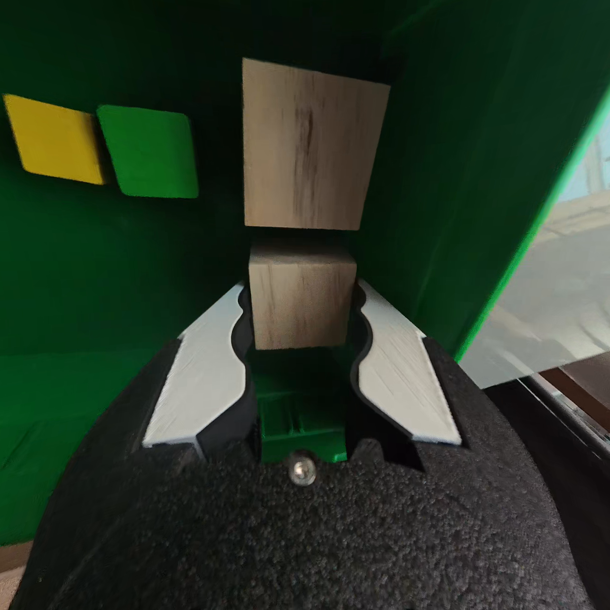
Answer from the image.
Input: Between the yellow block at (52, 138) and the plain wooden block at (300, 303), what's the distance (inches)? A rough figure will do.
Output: Around 5 inches.
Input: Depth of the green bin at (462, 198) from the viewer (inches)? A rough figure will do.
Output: Around 3 inches.
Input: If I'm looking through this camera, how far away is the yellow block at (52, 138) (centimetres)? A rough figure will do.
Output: Around 10 centimetres.
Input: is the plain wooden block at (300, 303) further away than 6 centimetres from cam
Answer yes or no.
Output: Yes.
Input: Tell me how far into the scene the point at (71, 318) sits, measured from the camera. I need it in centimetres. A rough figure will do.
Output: Around 16 centimetres.
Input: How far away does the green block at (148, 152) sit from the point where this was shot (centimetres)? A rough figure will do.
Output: Around 10 centimetres.
